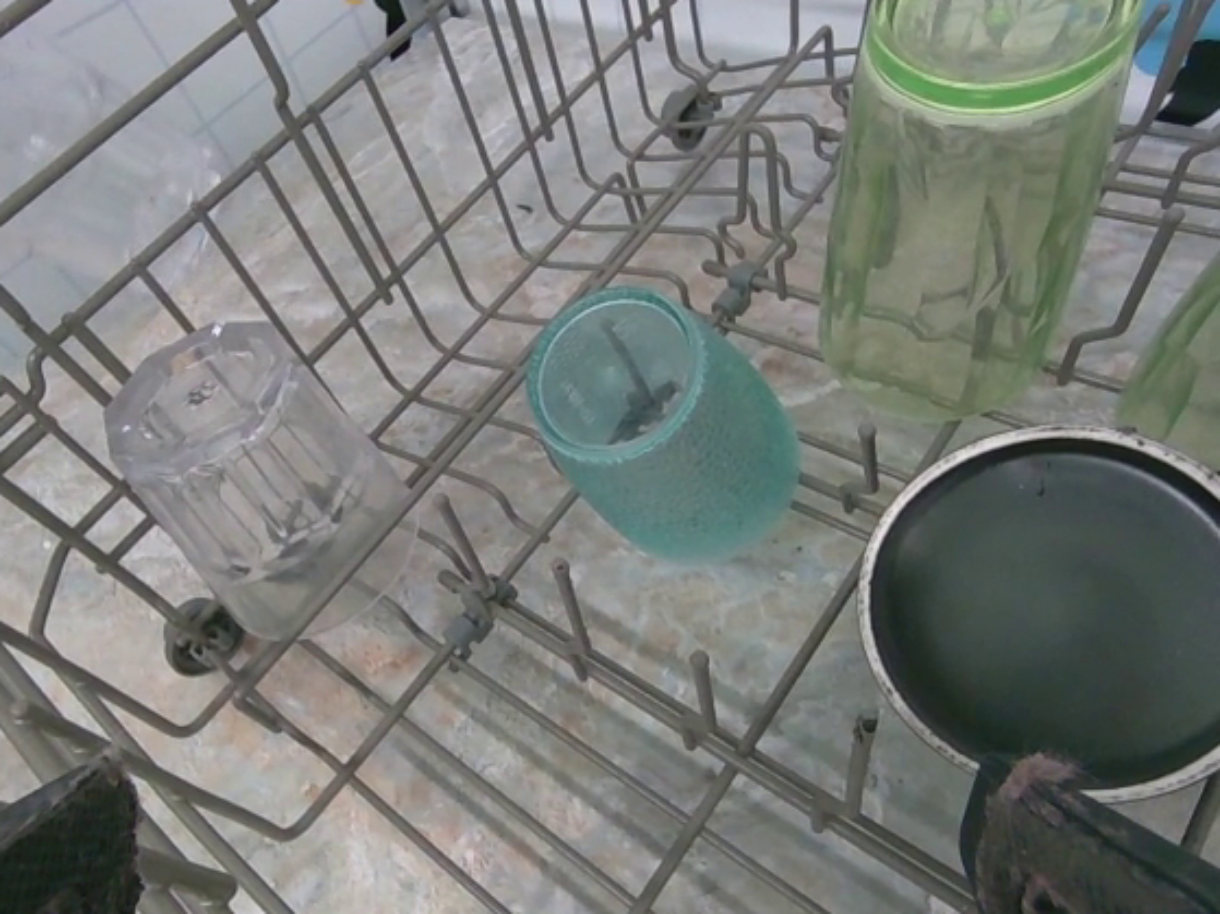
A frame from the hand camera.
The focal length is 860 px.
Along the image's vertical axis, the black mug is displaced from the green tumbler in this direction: down.
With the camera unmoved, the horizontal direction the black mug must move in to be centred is left.
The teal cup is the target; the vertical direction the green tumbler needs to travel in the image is down.
